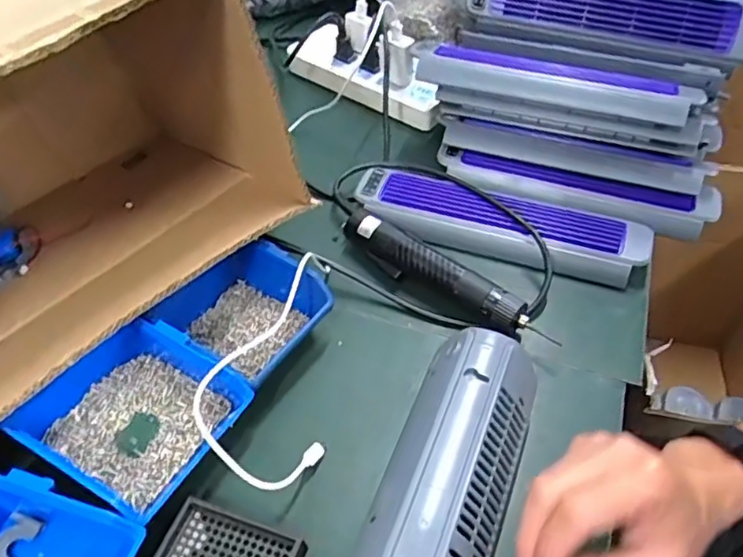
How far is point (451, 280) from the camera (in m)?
0.541
